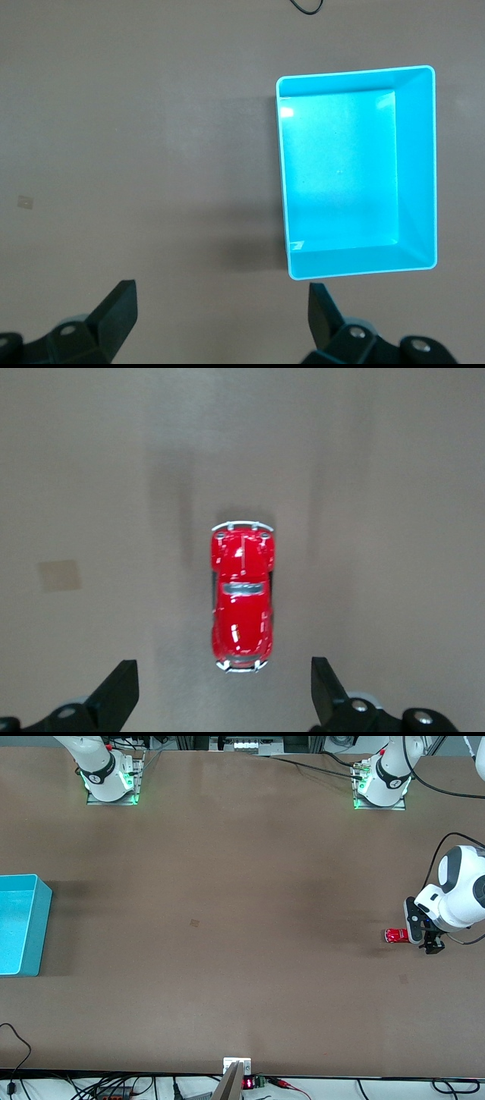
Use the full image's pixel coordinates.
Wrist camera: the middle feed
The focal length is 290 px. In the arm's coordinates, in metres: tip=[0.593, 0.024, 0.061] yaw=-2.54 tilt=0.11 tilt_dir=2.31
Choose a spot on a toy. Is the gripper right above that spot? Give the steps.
Toy: at (241, 598)
Going straight down, the gripper lands at: (228, 635)
Offset right in the image ~ 0.009 m
Offset up in the image ~ 0.025 m
Image right, in the arm's axes = (cos(yaw), sin(yaw)) = (cos(-2.54), sin(-2.54)) = (-0.824, -0.566)
Image up, in the arm's axes = (-sin(yaw), cos(yaw)) = (0.566, -0.824)
Move = offset right * image right + offset up * image up = 0.009 * (-0.824, -0.566) + 0.025 * (0.566, -0.824) = (0.007, -0.026) m
Goal = tip + move = (0.593, 0.024) + (0.007, -0.026) = (0.600, -0.002) m
Length of the move = sqrt(0.007**2 + (-0.026)**2) = 0.027 m
Lined up (within 0.02 m)? 0.027 >= 0.02, so no
